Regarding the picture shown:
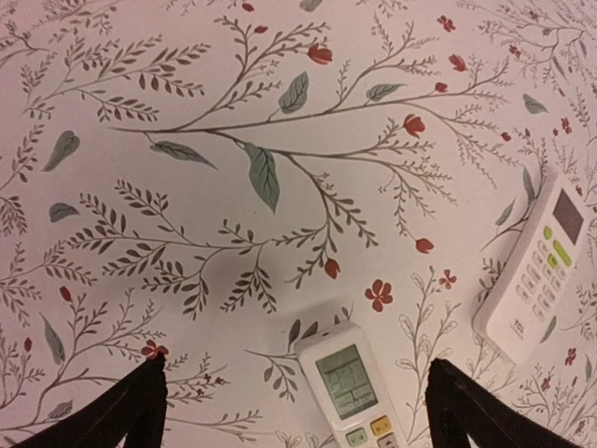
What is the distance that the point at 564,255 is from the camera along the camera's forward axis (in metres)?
0.170

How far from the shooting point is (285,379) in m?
0.157

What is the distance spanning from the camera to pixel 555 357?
0.582 feet

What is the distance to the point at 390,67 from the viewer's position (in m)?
0.188

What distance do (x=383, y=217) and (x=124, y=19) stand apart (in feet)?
0.728

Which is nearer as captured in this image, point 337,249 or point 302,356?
point 302,356

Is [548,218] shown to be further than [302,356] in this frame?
Yes

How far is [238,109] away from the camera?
173 millimetres

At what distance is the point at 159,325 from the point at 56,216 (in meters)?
0.091

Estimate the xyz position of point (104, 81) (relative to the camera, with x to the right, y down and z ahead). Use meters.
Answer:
(-0.123, -0.089, 0.166)

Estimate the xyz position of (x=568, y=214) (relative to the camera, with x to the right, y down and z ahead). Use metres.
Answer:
(0.201, -0.004, 0.175)

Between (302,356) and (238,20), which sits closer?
(302,356)

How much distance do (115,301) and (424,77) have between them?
0.238 m

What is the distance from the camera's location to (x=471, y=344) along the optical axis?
17.1 centimetres

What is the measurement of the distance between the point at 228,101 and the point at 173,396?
0.558 ft

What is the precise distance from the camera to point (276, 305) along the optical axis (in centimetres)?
16.2

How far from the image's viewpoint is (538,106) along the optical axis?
0.664 ft

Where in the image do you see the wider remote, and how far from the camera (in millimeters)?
[536,271], 165 millimeters
